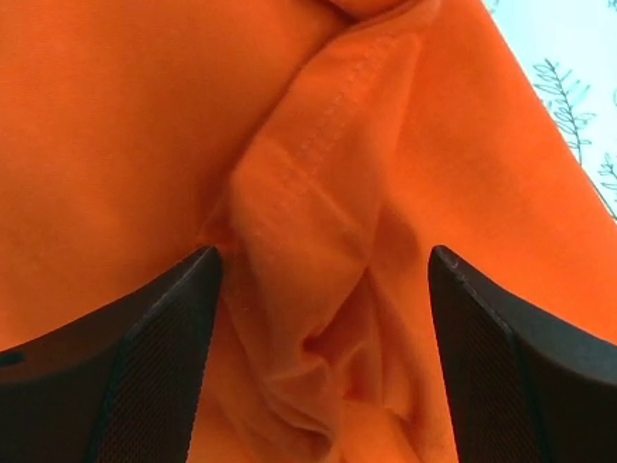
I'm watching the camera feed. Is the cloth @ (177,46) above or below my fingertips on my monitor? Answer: above
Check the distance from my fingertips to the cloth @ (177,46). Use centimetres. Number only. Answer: 6.8
